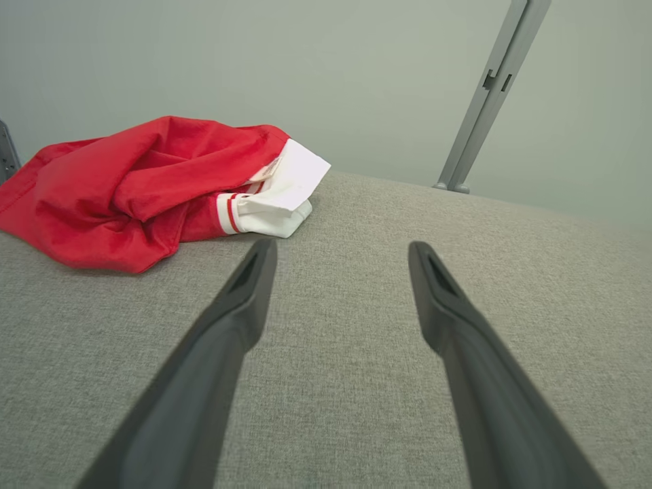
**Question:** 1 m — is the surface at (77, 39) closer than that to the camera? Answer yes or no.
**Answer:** yes

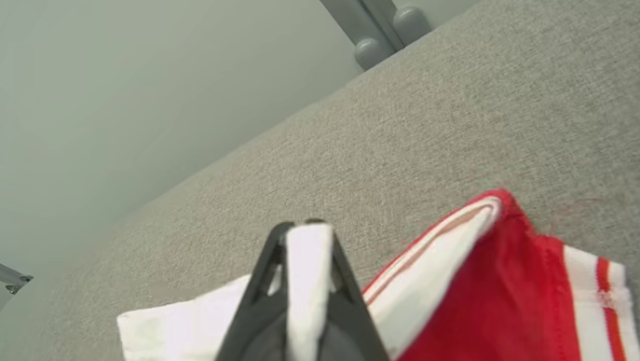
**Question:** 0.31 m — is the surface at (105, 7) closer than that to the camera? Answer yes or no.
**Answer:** no

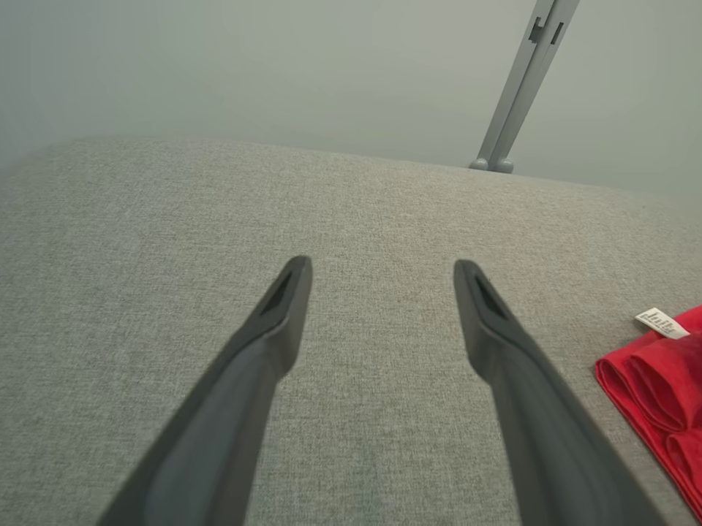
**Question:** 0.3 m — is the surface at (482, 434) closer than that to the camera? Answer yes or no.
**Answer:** yes

